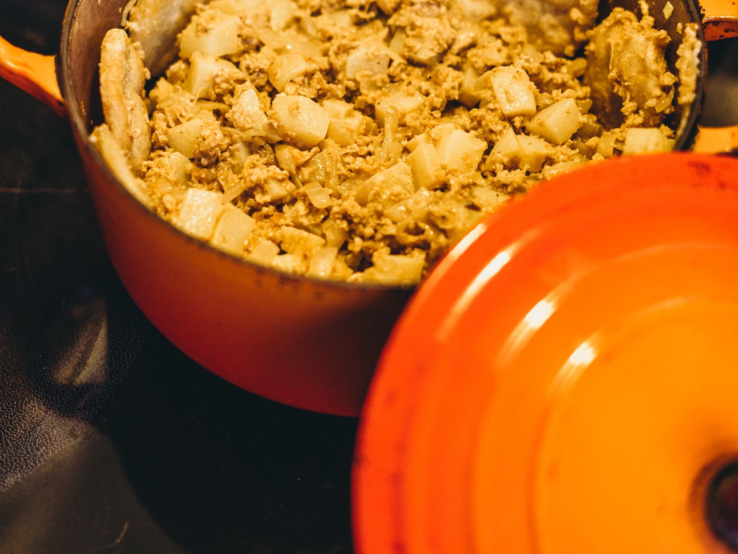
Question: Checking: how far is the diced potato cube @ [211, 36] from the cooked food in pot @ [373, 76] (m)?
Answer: approx. 0.062 m

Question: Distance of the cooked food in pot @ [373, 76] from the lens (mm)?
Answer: approx. 371 mm

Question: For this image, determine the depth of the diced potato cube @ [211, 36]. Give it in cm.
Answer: approx. 37.1 cm

